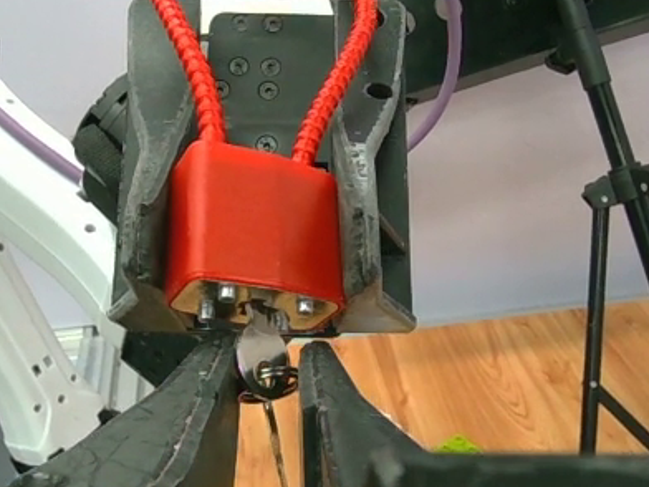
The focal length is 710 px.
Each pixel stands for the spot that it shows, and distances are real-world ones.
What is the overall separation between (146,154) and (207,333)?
0.045 metres

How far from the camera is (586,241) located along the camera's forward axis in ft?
2.921

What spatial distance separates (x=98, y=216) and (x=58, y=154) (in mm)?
47

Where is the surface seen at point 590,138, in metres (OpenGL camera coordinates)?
(0.300, 0.119, -0.819)

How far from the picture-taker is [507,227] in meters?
0.865

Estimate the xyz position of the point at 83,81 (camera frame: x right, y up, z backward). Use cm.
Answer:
(-24.0, 16.0, -70.2)

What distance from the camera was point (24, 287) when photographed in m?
0.481

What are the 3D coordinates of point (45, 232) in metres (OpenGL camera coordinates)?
(-0.144, 0.005, -0.362)

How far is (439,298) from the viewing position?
89.7 centimetres

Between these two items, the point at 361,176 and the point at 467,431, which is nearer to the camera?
the point at 361,176

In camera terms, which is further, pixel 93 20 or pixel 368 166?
pixel 93 20

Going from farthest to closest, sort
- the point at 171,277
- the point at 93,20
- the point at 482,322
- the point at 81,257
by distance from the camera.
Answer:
the point at 482,322 > the point at 93,20 > the point at 81,257 > the point at 171,277

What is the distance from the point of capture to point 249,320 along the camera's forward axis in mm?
143

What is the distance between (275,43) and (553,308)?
0.743 meters

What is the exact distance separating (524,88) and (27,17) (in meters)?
0.509

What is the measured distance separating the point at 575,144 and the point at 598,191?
261 mm

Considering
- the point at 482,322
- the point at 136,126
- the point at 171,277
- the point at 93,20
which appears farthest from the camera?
the point at 482,322

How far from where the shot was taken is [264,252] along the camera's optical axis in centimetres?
13.8

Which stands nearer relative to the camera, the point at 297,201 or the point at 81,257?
the point at 297,201

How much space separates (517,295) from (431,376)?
0.676 feet

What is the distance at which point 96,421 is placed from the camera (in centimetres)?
52.2

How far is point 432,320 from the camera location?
886mm

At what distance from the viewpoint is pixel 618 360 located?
2.600 ft
